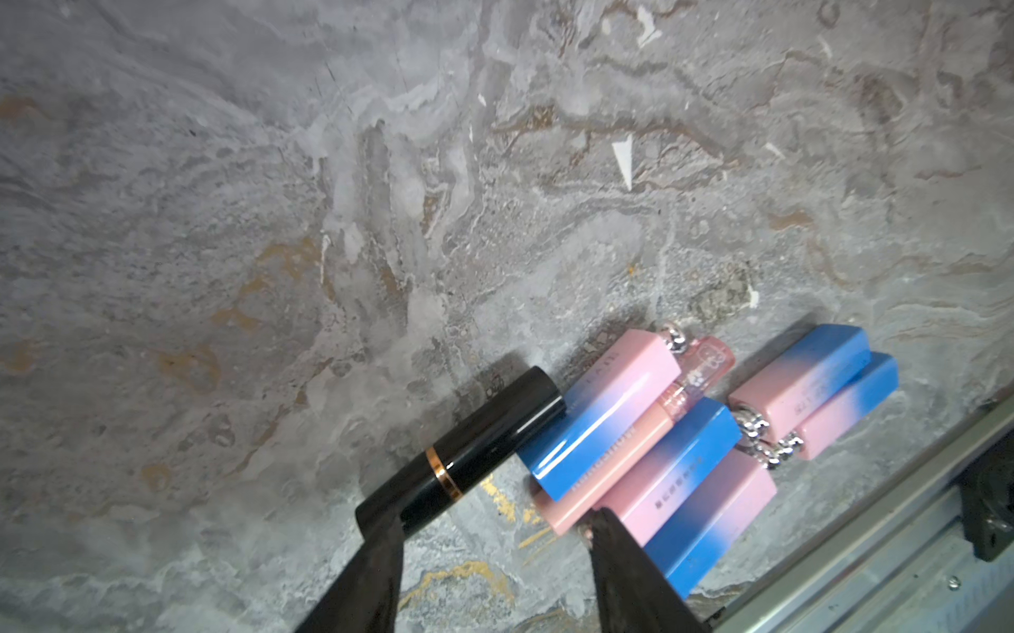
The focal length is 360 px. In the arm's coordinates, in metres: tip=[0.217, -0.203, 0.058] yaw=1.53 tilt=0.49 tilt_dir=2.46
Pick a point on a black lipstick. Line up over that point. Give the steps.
Black lipstick: pixel (471, 454)
Where the gripper would land: (477, 483)
Offset right in the image: about -0.001 m
Offset up in the image: about 0.010 m
Image right, in the arm's axes = (cos(yaw), sin(yaw)) = (cos(1.53), sin(1.53)) = (0.041, 0.999)
Image up, in the arm's axes = (-sin(yaw), cos(yaw)) = (-0.999, 0.041)
Move = offset right * image right + offset up * image up = -0.001 * (0.041, 0.999) + 0.010 * (-0.999, 0.041) = (-0.010, -0.001) m
Goal = tip + move = (0.217, -0.203) + (-0.010, -0.001) = (0.207, -0.204) m
Distance to move = sqrt((-0.010)^2 + (-0.001)^2) = 0.010 m
Lined up before the move (within 0.02 m)? 0.010 < 0.02, so yes
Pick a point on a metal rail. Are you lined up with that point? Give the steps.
Metal rail: pixel (856, 537)
Where the gripper would land: (477, 483)
Offset right in the image: about 0.246 m
Offset up in the image: about -0.084 m
Image right, in the arm's axes = (cos(yaw), sin(yaw)) = (cos(1.53), sin(1.53)) = (0.041, 0.999)
Image up, in the arm's axes = (-sin(yaw), cos(yaw)) = (-0.999, 0.041)
Move = offset right * image right + offset up * image up = 0.246 * (0.041, 0.999) + (-0.084) * (-0.999, 0.041) = (0.094, 0.242) m
Goal = tip + move = (0.217, -0.203) + (0.094, 0.242) = (0.311, 0.039) m
Distance to move = sqrt(0.094^2 + 0.242^2) = 0.260 m
Lined up (within 0.02 m)? 0.260 >= 0.02, so no
